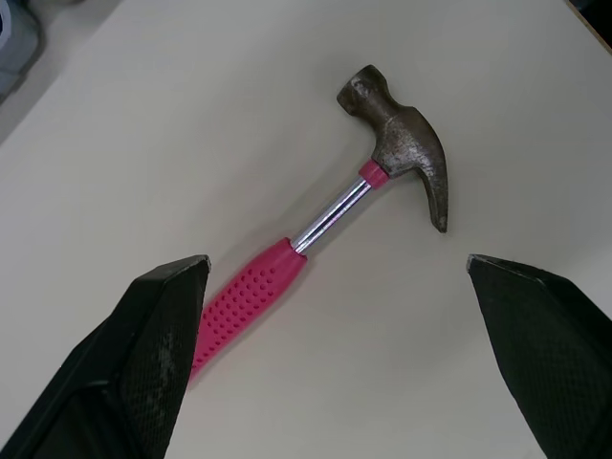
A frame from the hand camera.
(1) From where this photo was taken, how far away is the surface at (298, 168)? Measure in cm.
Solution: 17
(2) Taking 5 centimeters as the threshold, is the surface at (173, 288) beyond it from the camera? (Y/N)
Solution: Y.
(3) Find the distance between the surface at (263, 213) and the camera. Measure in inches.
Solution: 7
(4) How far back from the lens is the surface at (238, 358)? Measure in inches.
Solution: 8
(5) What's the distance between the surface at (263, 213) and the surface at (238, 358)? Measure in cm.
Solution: 8
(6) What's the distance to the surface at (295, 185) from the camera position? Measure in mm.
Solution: 173
